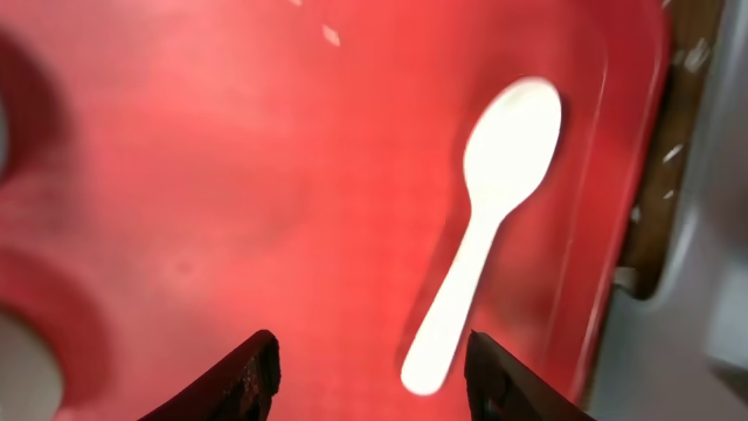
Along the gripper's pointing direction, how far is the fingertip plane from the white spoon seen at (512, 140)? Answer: about 7.8 centimeters
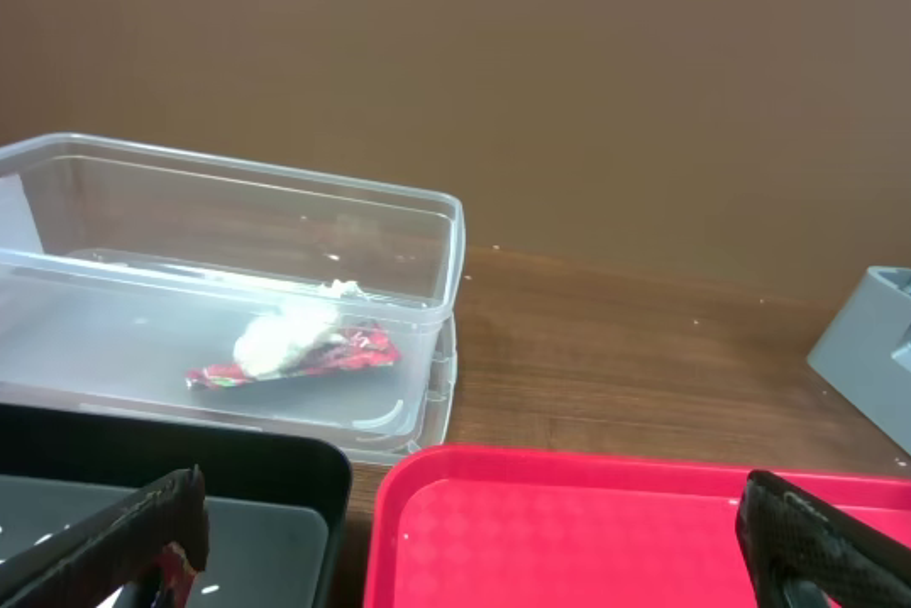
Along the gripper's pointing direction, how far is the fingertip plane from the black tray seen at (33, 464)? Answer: about 13.6 centimeters
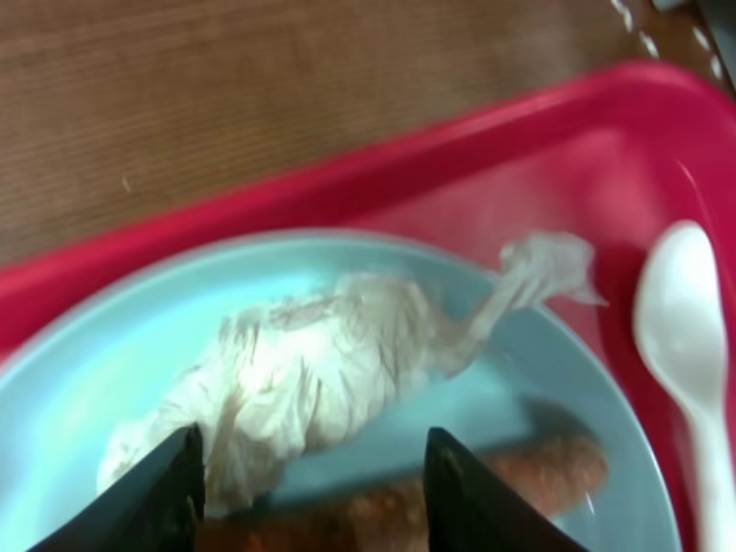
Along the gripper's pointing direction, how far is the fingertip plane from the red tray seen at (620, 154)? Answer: about 8.7 centimeters
